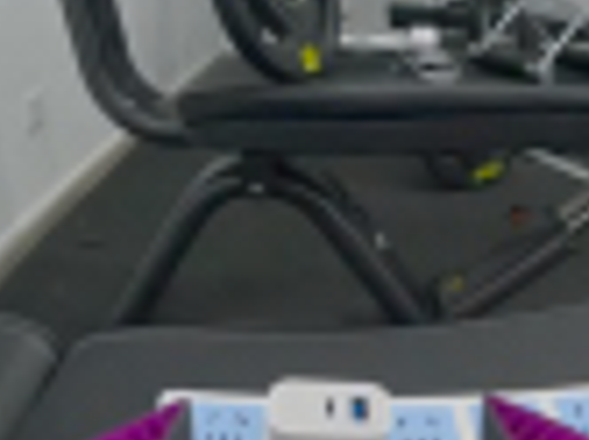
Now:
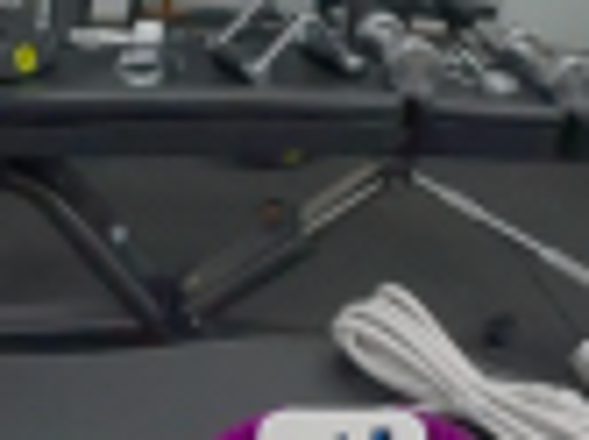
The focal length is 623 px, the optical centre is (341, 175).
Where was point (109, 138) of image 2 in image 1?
[415, 133]
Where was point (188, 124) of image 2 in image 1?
[491, 118]
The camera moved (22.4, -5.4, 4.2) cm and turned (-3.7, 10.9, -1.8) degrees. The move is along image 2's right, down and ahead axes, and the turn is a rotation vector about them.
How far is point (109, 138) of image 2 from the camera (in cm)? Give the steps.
Match in image 1: (415, 133)
Lens distortion: too large to triangulate
Depth by eye ~ 70.3 cm
